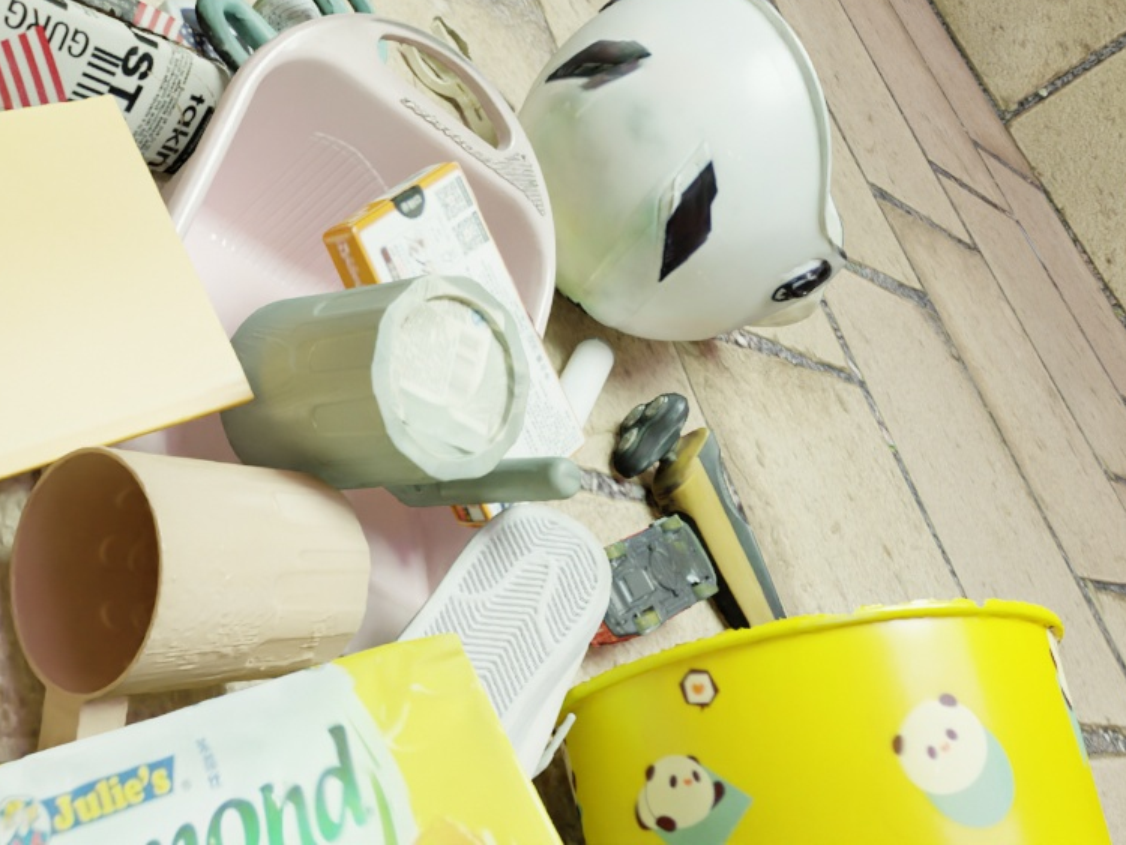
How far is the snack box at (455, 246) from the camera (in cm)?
63.0
